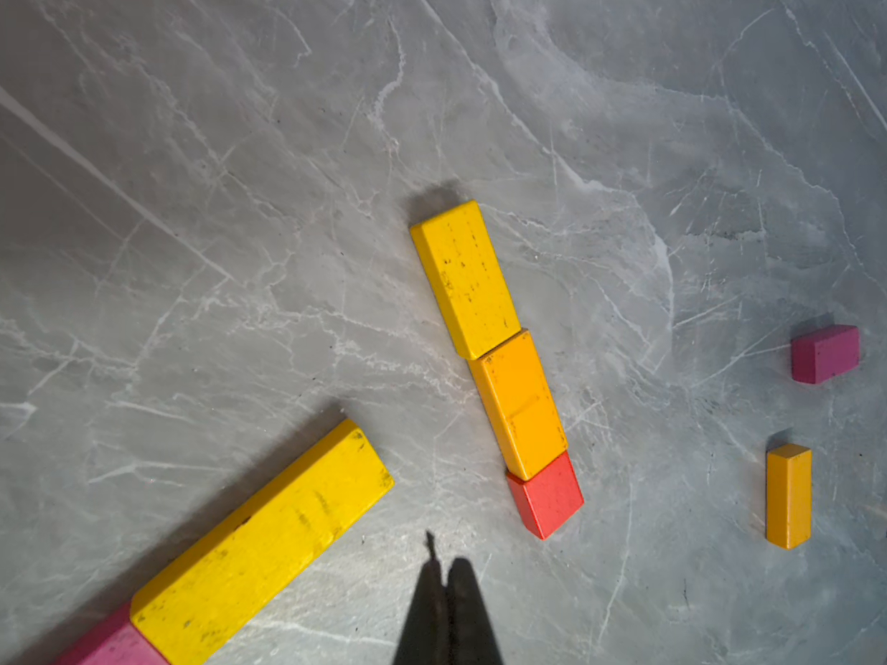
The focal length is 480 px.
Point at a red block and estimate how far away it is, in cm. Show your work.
Location: (547, 491)
Endpoints: (518, 509), (579, 486)
Size in the image = √((579 − 518)² + (509 − 486)²) = 65 px
Real size ≈ 3.3 cm
Distance from the camera = focal length × real size / size in the image = 480 × 3.3 / 65 = 24.4 cm
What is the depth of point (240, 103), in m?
0.176
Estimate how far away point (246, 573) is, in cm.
17.1
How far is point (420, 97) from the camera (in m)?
0.209
